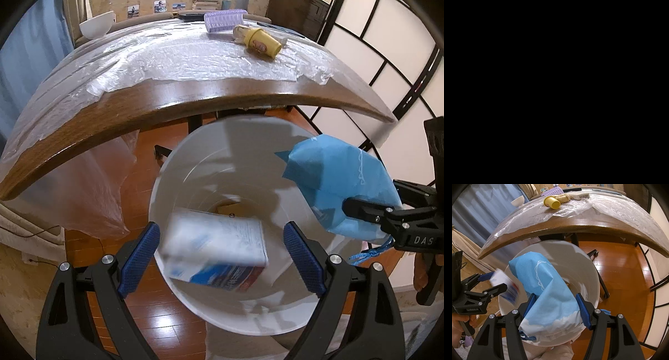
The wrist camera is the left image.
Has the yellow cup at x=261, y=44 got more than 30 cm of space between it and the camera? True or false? False.
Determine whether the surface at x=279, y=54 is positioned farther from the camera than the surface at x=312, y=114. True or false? False.
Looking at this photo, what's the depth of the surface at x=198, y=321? 58.1 cm.
